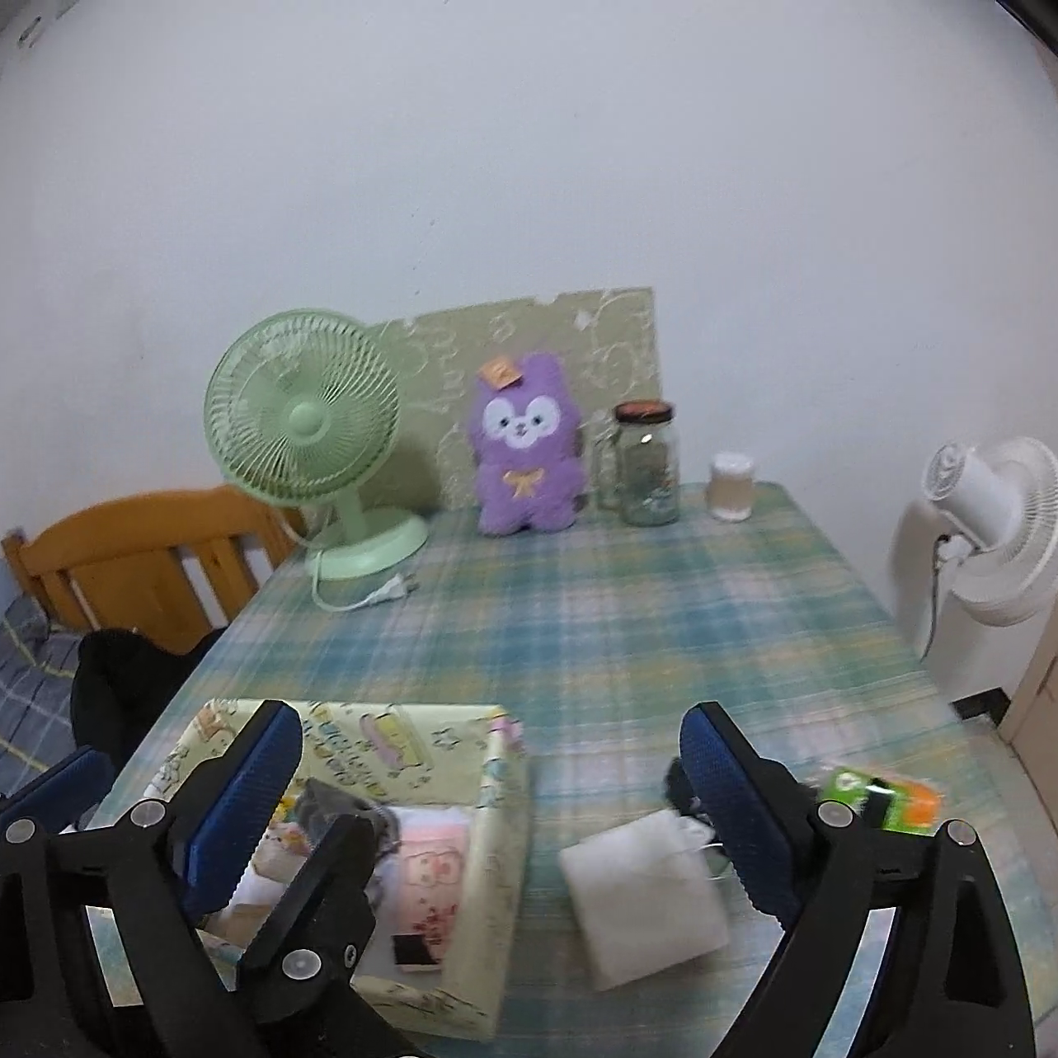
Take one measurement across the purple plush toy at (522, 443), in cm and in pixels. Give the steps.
True span ≈ 12.6 cm
Edge pixels: (473, 448), (576, 438)
Span in pixels = √((576 - 473)² + (448 - 438)²) = 103 px
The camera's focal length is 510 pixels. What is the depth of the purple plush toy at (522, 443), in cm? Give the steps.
Depth = focal length · true span / span in pixels = 510 · 12.6 / 103 = 62.4 cm
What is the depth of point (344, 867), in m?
0.092
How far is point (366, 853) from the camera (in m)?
0.101
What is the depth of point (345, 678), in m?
0.445
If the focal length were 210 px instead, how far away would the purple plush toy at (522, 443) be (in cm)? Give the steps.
Depth = focal length · true span / span in pixels = 210 · 12.6 / 103 = 25.7 cm
